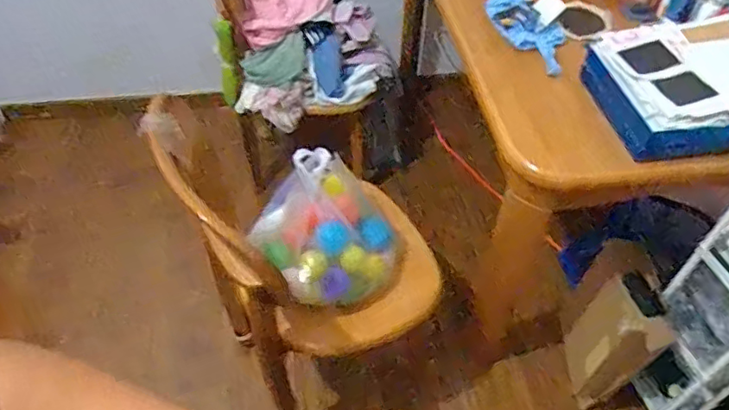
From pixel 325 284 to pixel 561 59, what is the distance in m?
0.691

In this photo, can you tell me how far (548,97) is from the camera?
45.19 inches

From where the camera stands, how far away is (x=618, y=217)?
145.0 centimetres

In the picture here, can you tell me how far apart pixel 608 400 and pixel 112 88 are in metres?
1.991

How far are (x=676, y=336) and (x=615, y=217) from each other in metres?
0.343

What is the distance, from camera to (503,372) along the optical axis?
1523 mm

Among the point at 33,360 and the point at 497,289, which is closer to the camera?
the point at 33,360

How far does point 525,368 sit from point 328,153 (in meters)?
0.856

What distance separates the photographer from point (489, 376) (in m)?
1.529

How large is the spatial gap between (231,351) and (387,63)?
933mm

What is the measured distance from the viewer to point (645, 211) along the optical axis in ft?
4.637

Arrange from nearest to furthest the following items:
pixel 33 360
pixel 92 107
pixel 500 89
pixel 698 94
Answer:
pixel 33 360 → pixel 698 94 → pixel 500 89 → pixel 92 107

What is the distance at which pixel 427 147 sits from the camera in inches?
75.73

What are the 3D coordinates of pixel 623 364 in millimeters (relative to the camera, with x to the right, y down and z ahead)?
(595, 367, 1293)

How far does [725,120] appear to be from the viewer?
3.044ft

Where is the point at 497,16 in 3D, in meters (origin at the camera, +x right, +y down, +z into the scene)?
(0.289, -0.408, 1.210)

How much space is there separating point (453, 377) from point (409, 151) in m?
0.814

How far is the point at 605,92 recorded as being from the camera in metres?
0.992

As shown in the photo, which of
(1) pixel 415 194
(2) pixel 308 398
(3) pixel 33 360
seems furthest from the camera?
(1) pixel 415 194

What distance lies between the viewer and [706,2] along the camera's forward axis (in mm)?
1148

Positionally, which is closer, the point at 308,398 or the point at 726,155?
the point at 726,155

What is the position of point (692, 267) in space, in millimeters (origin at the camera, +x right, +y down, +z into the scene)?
(692, 131, 1178)

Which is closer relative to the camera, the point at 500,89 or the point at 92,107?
the point at 500,89
